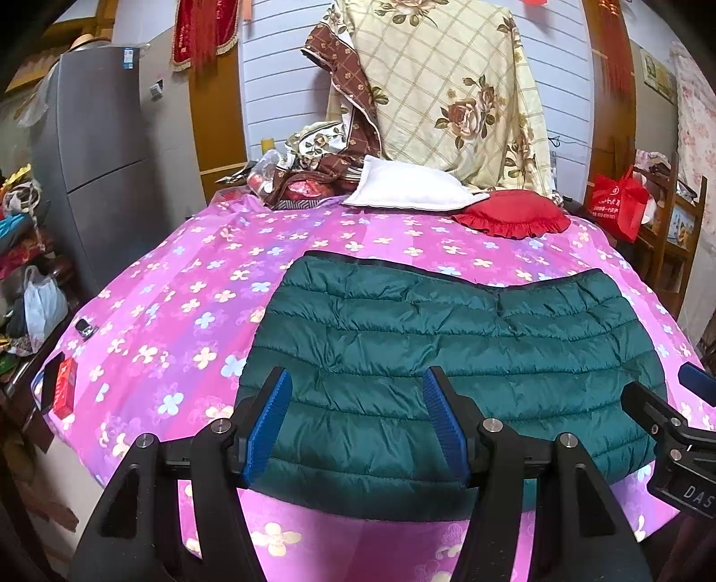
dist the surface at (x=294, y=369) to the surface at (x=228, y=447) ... 15.1 cm
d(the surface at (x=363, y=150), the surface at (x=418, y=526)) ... 114.6 cm
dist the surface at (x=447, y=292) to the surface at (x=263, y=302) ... 30.7 cm
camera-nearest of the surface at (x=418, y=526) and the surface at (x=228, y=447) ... The surface at (x=228, y=447)
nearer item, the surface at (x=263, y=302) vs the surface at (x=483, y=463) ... The surface at (x=483, y=463)
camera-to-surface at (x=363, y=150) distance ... 99.6 cm
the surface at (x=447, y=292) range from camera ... 27.4 cm
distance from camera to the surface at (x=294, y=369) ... 21.7 cm
